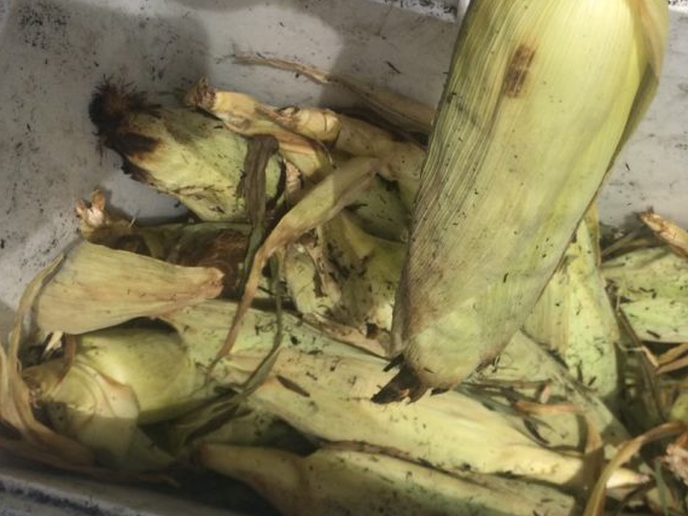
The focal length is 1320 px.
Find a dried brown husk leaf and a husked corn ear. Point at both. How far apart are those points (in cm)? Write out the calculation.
Dried brown husk leaf: pixel (363, 93), depth ≈ 63.5 cm
Husked corn ear: pixel (180, 152), depth ≈ 63.6 cm
Gap across the image ≈ 9.3 cm
Depth gap = 63.6 - 63.5 = 0.1 cm
Total distance = sqrt(gap across the image^2 + depth gap^2) = sqrt(9.3^2 + 0.1^2) = 9.3 cm
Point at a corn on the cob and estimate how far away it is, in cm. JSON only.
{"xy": [349, 410], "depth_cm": 65.2}
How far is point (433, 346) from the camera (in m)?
0.55
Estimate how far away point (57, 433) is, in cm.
64.4
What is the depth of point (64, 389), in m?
0.64
